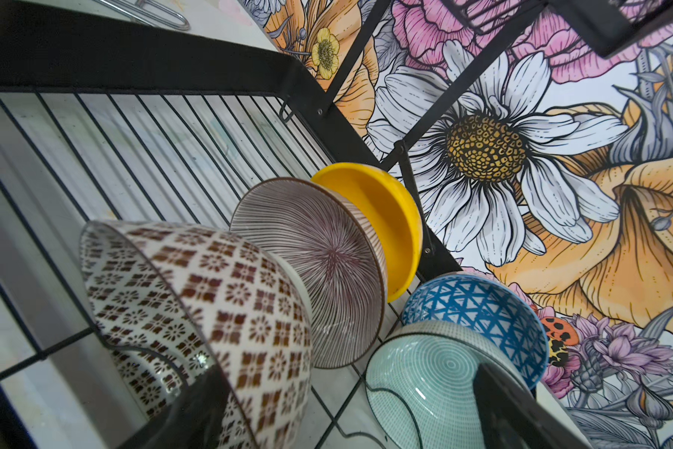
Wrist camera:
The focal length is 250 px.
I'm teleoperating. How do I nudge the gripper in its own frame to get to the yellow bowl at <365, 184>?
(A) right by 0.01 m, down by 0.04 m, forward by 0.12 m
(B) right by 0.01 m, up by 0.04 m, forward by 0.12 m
B

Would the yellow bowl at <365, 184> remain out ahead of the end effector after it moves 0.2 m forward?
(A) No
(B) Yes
A

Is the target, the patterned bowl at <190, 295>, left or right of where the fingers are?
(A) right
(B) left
B

